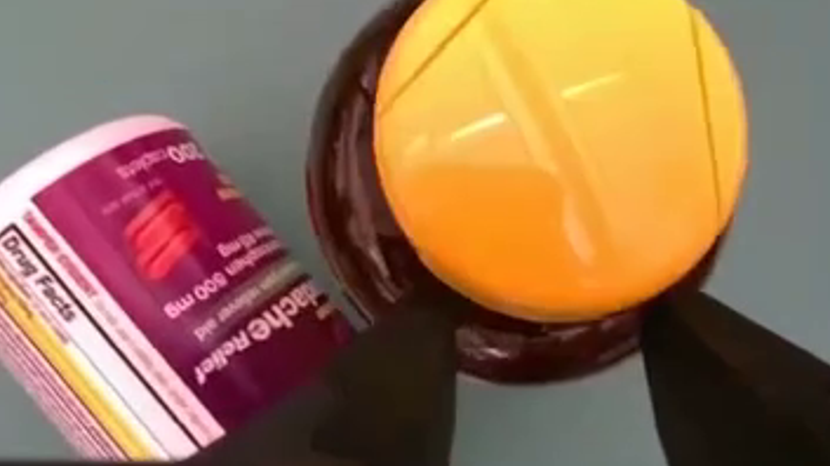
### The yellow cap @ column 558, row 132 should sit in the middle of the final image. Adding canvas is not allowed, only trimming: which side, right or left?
left

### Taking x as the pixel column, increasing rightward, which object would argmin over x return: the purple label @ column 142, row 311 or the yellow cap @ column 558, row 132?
the purple label

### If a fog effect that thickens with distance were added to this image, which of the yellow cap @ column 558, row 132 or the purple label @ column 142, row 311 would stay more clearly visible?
the yellow cap

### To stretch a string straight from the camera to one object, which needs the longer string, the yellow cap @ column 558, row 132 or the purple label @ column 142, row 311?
the purple label

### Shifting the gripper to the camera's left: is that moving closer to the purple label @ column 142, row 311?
yes

